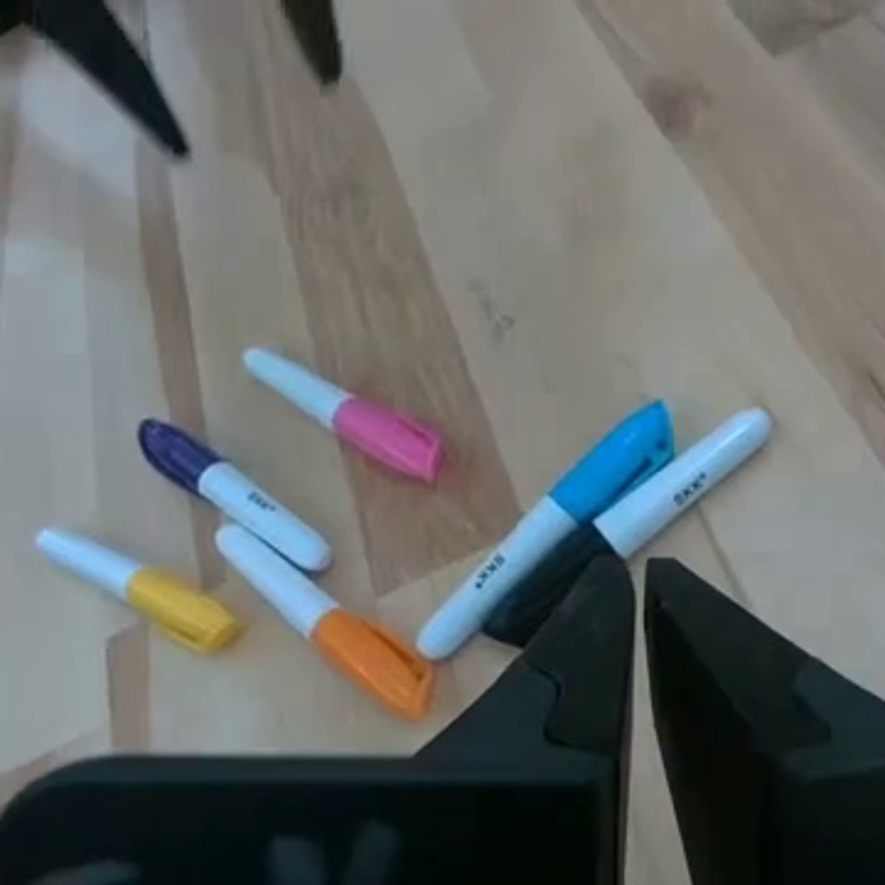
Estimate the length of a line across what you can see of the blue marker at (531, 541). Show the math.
Physical size ~ 8.6 cm
Opposite edges: (417, 644), (670, 418)
Size in pixels = sqrt((670 - 417)**2 + (644 - 418)**2) = 339 px
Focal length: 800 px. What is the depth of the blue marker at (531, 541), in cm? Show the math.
Distance = focal length * physical size / size in pixels = 800 * 8.6 / 339 = 20.3 cm
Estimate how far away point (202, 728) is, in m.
0.216
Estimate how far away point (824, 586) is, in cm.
18.6
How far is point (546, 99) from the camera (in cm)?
28.3
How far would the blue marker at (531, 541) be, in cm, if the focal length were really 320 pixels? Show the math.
Distance = focal length * physical size / size in pixels = 320 * 8.6 / 339 = 8.1 cm
